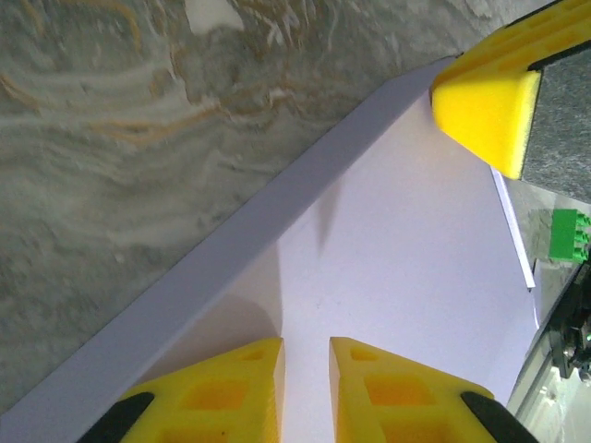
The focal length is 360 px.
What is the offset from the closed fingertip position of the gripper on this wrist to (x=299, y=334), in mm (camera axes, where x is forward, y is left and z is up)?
(15, 1, 2)

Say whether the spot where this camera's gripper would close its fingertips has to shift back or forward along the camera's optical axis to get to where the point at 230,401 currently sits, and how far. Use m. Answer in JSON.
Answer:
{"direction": "back", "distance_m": 0.022}

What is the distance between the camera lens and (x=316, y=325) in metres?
0.111

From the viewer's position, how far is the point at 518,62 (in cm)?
10.7

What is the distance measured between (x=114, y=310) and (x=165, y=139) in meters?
0.055

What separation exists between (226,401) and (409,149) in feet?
0.349

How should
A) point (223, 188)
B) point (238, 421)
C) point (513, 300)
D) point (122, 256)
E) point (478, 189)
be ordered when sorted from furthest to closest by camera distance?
point (513, 300)
point (478, 189)
point (223, 188)
point (122, 256)
point (238, 421)

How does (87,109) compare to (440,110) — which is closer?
(87,109)

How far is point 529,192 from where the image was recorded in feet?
1.011

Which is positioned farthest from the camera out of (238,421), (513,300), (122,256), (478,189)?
(513,300)

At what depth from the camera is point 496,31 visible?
0.137 metres

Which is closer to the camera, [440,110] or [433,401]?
[433,401]

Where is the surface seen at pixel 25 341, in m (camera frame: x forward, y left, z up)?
(0.095, 0.073, -0.032)

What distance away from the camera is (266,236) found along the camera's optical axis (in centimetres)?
10.6

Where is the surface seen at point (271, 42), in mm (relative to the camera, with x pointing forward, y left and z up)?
(141, 11, 70)

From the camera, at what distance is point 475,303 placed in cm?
17.5

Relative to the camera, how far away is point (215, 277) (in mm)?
99

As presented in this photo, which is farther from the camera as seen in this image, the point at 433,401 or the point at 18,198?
the point at 18,198

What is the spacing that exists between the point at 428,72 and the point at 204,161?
10.3 cm

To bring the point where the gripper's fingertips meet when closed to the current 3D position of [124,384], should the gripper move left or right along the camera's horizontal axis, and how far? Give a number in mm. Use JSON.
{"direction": "left", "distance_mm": 39}

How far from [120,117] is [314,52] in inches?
3.42

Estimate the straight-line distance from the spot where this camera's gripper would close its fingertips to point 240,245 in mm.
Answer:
37

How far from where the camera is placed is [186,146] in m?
0.121

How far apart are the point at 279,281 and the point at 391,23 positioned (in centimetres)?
15.6

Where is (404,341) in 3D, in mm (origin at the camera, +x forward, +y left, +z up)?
(137, -39, -45)

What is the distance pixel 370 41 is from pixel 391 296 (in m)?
0.125

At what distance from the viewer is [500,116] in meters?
0.111
